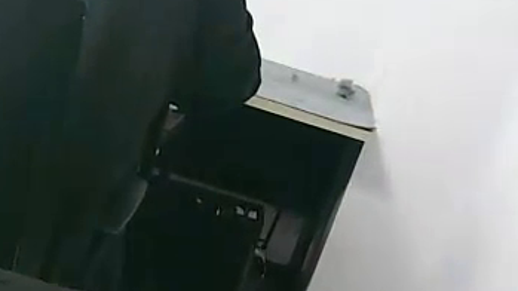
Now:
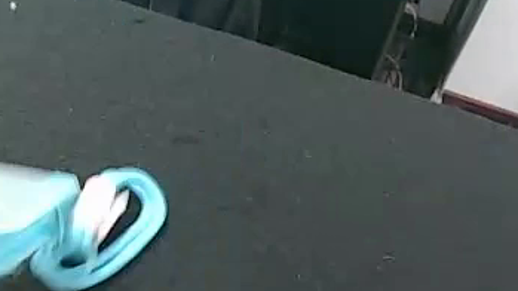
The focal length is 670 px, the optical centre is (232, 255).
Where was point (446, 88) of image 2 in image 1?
out of view
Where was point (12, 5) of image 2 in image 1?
out of view
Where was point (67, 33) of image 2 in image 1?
out of view
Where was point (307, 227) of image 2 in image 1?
out of view
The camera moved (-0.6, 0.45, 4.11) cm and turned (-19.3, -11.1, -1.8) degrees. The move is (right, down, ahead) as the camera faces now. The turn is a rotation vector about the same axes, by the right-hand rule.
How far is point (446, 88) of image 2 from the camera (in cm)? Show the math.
In image 1: out of view, so can't triangulate
Depth by eye ~ 192.1 cm
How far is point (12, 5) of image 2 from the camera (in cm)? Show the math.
In image 1: out of view, so can't triangulate
Depth by eye ~ 44.9 cm
